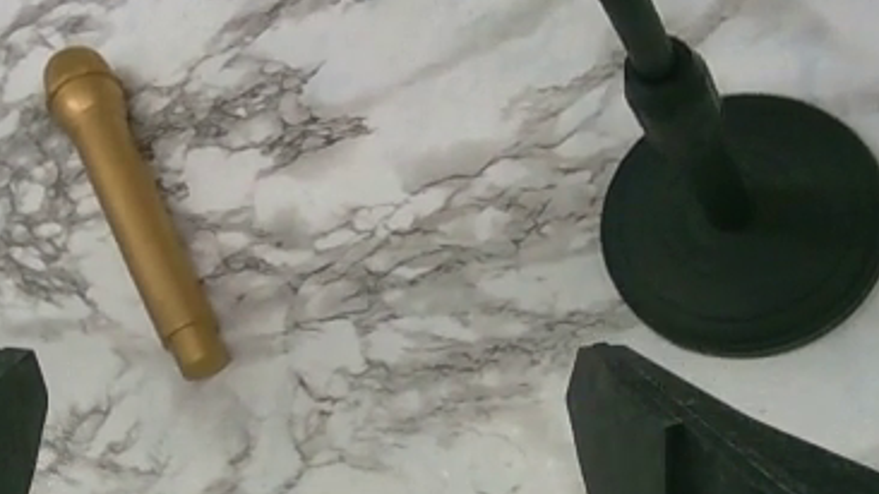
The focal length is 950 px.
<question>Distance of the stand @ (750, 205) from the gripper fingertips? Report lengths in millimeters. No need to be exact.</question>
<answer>About 272mm</answer>
